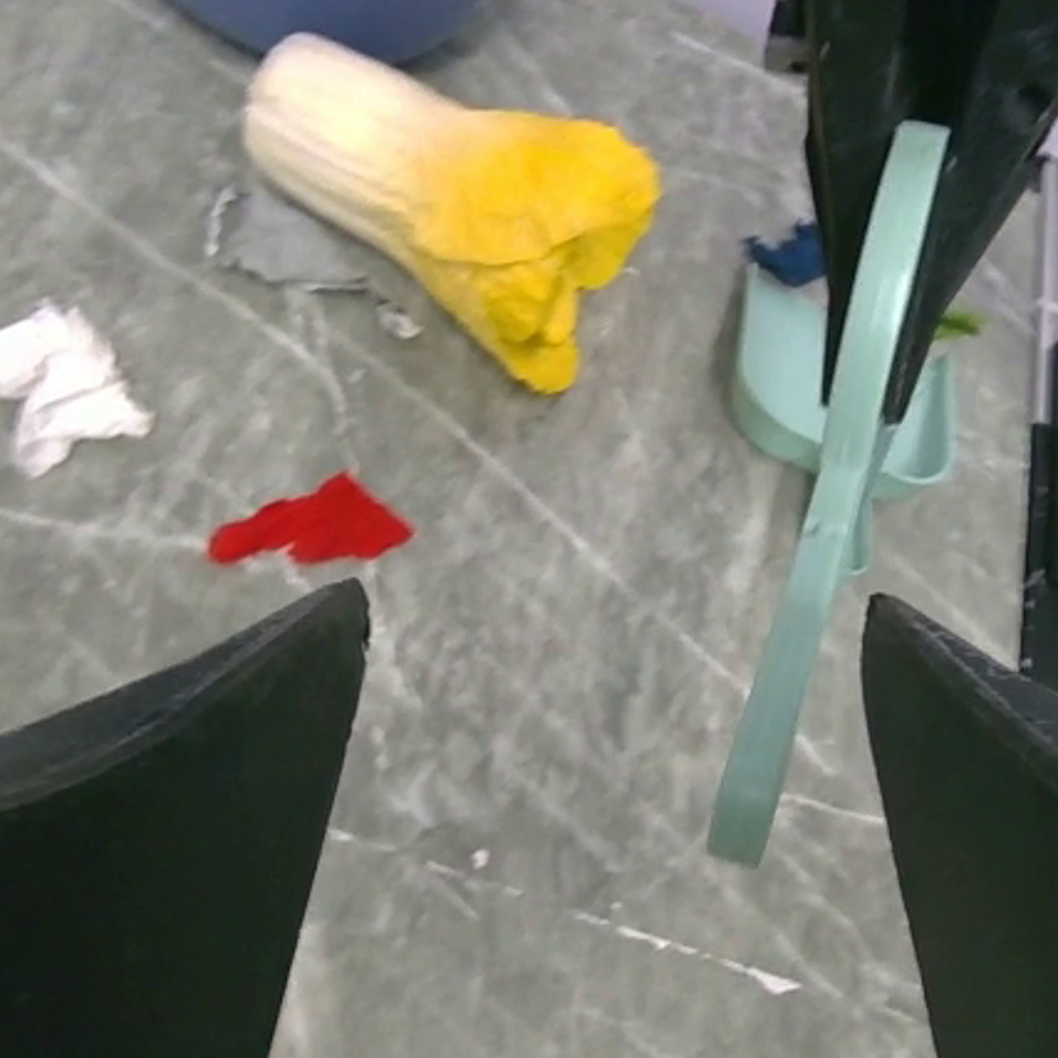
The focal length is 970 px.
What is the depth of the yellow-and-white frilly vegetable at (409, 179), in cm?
46.0
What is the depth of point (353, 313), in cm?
48.2
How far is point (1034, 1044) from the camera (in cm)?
8.1
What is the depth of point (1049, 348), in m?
0.67
